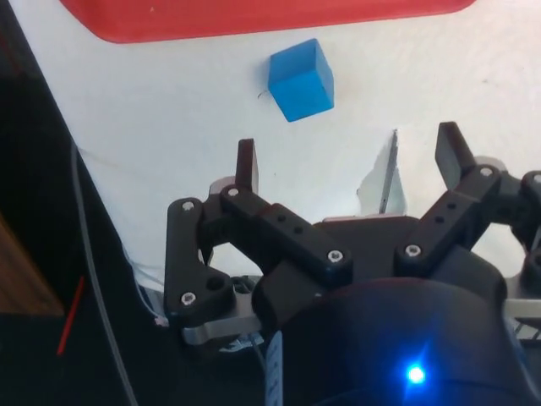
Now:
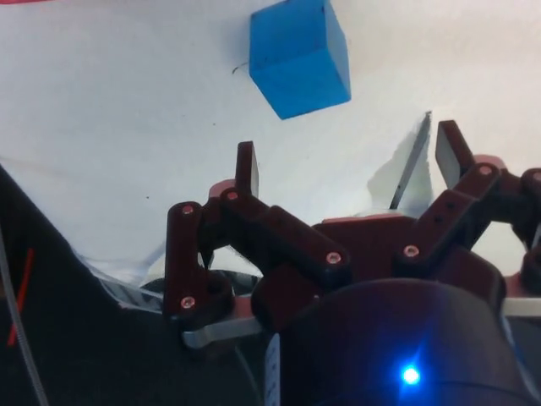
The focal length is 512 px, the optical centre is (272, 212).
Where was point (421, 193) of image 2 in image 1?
[400, 204]
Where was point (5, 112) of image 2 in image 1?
[101, 126]
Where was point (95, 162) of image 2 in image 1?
[157, 170]
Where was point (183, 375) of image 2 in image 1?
[206, 386]
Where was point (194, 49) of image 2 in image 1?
[233, 80]
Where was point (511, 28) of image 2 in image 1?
[441, 65]
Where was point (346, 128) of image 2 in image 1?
[337, 142]
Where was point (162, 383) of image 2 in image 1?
[188, 392]
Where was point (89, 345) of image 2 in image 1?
[127, 357]
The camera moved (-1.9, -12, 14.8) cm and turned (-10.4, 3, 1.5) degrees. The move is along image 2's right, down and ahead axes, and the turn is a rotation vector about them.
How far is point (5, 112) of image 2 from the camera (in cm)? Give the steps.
Same point in image 1: (101, 126)
Lens distortion: small
With the camera's turn undone = (101, 126) rotated by (10.4, -3, -1.5) degrees = (58, 29)
Disparity in y = 29 - 112 = -83 px
Pixels from centre = 29 - 212 = -183 px
Depth = (focal length * move down - pixels from centre * move ahead) / disparity = (512 * (-12) - (-183) * 14.8) / (-83) = (-6144 - (-2708.4)) / (-83) = -3435.6 / (-83) = 41.4 cm
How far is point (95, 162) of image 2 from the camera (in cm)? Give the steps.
Same point in image 1: (157, 170)
Lens distortion: small
With the camera's turn undone = (157, 170) rotated by (10.4, -3, -1.5) degrees = (122, 76)
Disparity in y = 76 - 162 = -86 px
Pixels from centre = 76 - 212 = -136 px
Depth = (focal length * move down - pixels from centre * move ahead) / disparity = (512 * (-12) - (-136) * 14.8) / (-86) = (-6144 - (-2012.8)) / (-86) = -4131.2 / (-86) = 48.0 cm
